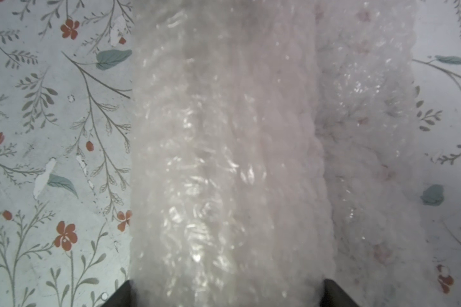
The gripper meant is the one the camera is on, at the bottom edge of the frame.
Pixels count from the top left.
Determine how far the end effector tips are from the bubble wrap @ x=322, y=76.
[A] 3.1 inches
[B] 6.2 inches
[B] 6.2 inches
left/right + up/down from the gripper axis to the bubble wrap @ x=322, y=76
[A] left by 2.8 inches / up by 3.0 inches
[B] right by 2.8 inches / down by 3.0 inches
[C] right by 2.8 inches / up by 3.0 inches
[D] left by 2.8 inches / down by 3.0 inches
[C] right by 2.8 inches / up by 3.0 inches
